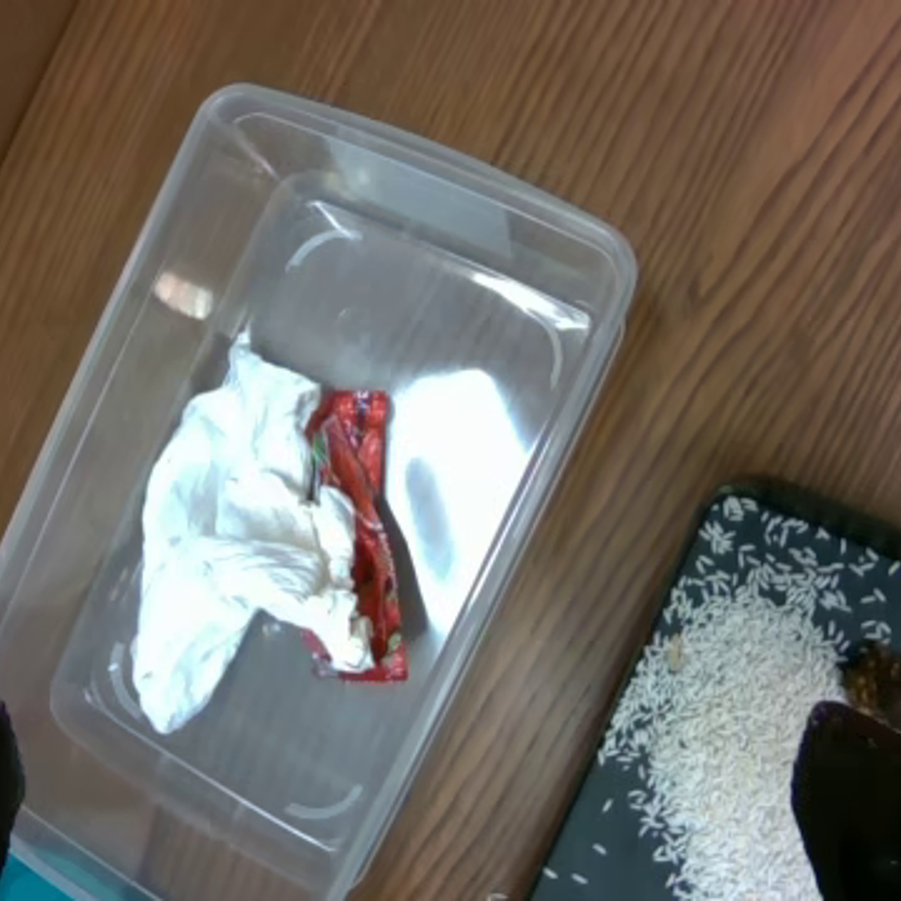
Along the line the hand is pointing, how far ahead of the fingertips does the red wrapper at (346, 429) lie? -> 11.2 inches forward.
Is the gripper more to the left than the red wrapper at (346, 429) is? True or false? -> false
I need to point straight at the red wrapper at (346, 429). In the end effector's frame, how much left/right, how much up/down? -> 1.1 inches left, then 3.2 inches down.
